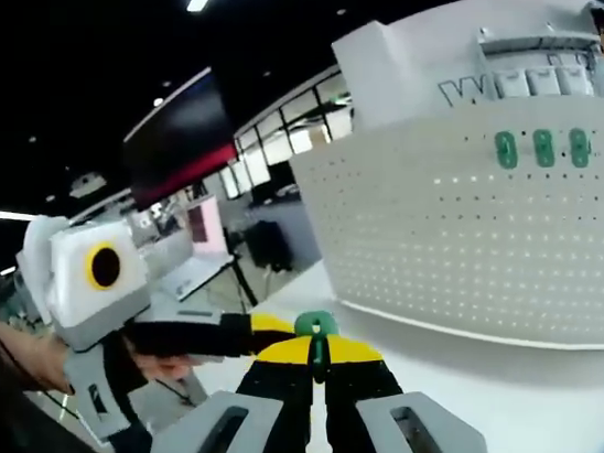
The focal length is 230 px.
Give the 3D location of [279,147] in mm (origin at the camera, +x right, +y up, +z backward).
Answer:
(-509, 1734, -4903)

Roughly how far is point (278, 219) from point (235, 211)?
2.764 m

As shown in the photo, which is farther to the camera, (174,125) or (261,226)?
(261,226)

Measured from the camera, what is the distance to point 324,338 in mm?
111

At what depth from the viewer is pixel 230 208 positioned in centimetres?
530.0

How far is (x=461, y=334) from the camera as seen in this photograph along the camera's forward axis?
0.316m

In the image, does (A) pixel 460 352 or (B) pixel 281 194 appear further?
(B) pixel 281 194

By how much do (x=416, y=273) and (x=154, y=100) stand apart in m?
3.154

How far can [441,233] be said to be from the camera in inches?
11.54

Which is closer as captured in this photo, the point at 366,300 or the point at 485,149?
the point at 485,149

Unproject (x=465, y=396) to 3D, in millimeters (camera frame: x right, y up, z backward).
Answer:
(231, -249, -207)

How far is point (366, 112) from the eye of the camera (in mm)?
2508

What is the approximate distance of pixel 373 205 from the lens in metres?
0.369

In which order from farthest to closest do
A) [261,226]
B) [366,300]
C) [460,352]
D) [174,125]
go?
1. [261,226]
2. [174,125]
3. [366,300]
4. [460,352]

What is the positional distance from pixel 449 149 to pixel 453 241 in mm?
131

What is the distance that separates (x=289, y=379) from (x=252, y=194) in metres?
3.078

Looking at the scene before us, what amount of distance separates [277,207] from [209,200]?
1919 millimetres

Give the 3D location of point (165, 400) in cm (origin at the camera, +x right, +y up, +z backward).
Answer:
(-35.4, -43.4, -38.9)

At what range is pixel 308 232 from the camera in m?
2.613

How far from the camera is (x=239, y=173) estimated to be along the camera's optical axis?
5.824 m

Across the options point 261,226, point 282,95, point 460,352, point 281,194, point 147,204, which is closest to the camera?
point 460,352

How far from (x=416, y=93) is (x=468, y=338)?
8.744ft

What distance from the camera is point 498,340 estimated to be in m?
0.255
